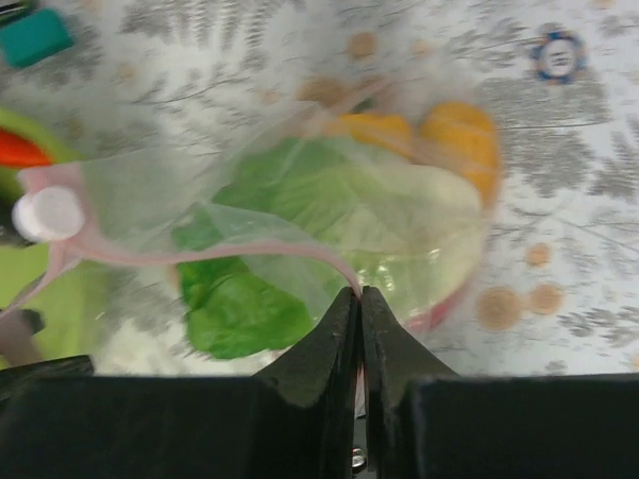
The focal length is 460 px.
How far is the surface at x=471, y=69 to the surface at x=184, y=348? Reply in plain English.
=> approx 32.9 cm
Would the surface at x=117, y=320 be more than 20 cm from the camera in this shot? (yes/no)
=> yes
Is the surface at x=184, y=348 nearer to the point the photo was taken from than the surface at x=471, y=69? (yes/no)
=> no
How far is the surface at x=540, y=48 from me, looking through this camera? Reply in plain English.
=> Roughly 34.3 cm from the viewpoint.
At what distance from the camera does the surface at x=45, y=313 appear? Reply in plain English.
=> The surface at x=45, y=313 sits about 39.3 cm away.
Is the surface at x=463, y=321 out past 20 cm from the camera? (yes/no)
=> yes
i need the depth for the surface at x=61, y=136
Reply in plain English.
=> 38.2 cm from the camera.
